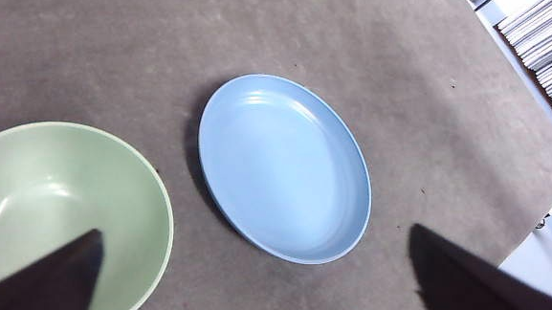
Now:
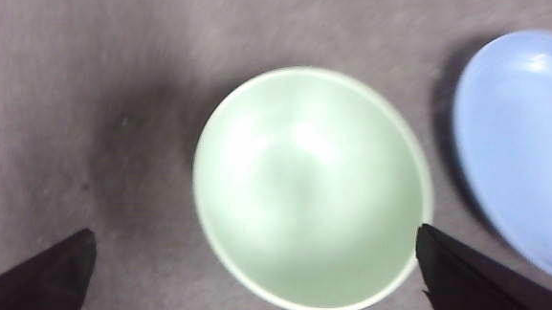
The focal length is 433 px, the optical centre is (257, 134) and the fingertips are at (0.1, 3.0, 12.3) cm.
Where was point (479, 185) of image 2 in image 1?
[221, 203]
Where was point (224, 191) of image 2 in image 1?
out of view
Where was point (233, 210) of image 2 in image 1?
out of view
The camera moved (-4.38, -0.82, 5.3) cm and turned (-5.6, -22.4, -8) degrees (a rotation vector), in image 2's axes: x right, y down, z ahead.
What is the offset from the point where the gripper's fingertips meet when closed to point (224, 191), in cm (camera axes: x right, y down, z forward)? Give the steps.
Match in image 1: out of view, so can't triangulate
Depth ≈ 26.8 cm
Right of the camera = (x − centre x) × depth ÷ focal length = (224 − 257) × 26.8 ÷ 433 = -2.0 cm
Down from the camera = (y − centre y) × depth ÷ focal length = (191 − 134) × 26.8 ÷ 433 = 3.5 cm
From the fingertips = (right, down, depth) − fingertips = (-2.0, 3.5, 26.8) − (0.1, 3.0, 12.3) = (-2.1, 0.5, 14.5) cm
Between the fingers? no
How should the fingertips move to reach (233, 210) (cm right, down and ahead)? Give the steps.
Match in image 1: out of view, so can't triangulate
Depth ≈ 27.0 cm
Right of the camera = (x − centre x) × depth ÷ focal length = (233 − 257) × 27.0 ÷ 433 = -1.5 cm
Down from the camera = (y − centre y) × depth ÷ focal length = (210 − 134) × 27.0 ÷ 433 = 4.7 cm
From the fingertips = (right, down, depth) − fingertips = (-1.5, 4.7, 27.0) − (0.1, 3.0, 12.3) = (-1.6, 1.7, 14.7) cm
Between the fingers? no
